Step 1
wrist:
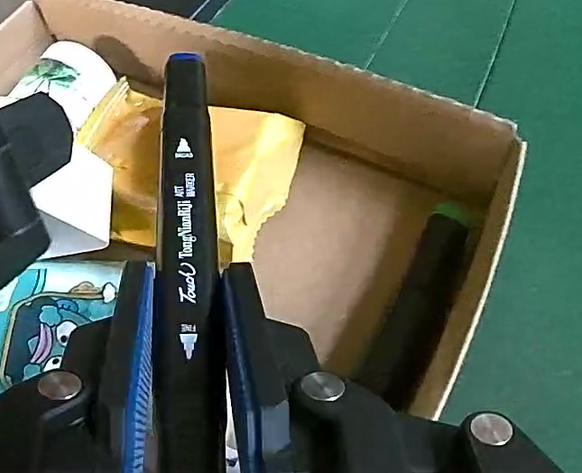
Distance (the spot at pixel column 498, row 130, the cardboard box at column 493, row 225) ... 2.6 centimetres.
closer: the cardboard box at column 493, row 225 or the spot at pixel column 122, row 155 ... The cardboard box at column 493, row 225.
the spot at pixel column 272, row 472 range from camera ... 7.3 centimetres.
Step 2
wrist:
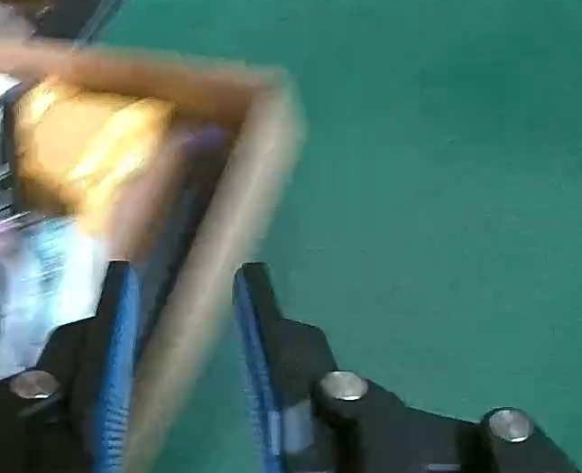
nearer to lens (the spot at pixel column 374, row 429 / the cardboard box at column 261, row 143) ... The spot at pixel column 374, row 429.
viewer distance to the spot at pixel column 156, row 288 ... 19.8 centimetres.
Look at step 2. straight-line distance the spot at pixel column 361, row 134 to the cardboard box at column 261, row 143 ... 4.5 centimetres.
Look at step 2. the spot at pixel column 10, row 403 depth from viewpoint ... 7.2 centimetres.
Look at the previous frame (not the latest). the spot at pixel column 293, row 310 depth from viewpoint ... 16.3 centimetres.
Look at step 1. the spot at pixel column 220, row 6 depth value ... 25.6 centimetres.
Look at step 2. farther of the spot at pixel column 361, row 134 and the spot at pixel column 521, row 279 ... The spot at pixel column 361, row 134.
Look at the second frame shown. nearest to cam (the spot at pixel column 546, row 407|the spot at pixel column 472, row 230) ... The spot at pixel column 546, row 407.
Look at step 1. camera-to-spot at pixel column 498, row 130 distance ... 14.3 centimetres.
